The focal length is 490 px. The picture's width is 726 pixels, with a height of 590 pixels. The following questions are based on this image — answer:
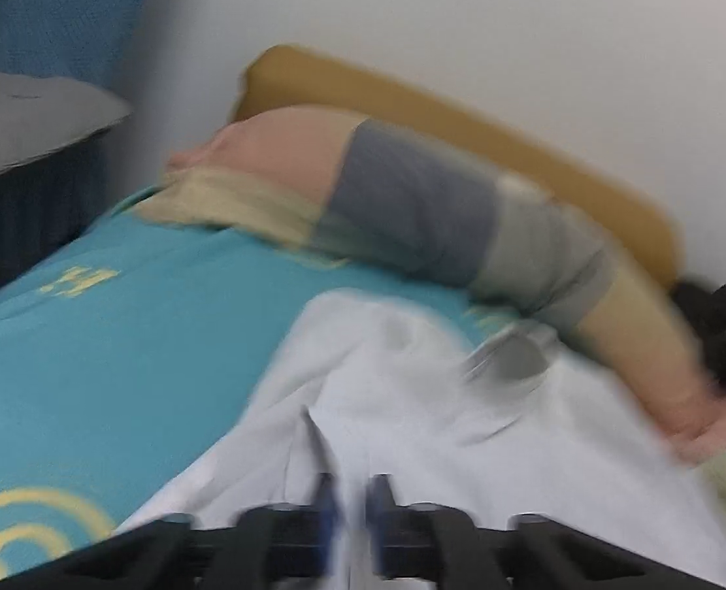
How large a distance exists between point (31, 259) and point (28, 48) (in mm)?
384

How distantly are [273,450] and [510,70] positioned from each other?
807 millimetres

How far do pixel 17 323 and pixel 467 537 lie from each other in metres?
0.268

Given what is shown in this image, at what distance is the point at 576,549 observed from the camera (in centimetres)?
7.7

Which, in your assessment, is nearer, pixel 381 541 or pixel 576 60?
pixel 381 541

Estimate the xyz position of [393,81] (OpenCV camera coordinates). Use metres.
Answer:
(0.049, -0.349, 0.739)

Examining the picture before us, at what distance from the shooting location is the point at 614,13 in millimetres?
702

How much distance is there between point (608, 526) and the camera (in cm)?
22.0

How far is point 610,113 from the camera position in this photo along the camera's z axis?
77.7 centimetres

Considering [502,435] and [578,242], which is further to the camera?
[578,242]

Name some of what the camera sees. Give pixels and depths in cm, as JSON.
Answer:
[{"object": "teal-sheeted bed", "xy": [24, 370], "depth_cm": 20.4}]

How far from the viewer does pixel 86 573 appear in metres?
0.065

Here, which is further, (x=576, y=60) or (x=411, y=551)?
(x=576, y=60)

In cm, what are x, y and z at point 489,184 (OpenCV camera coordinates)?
(13.3, -12.0, 49.9)

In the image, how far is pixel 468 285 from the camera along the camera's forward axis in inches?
18.43

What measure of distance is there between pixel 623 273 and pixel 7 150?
28.48 inches

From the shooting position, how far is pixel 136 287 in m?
0.297

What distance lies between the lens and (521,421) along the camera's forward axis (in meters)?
0.279
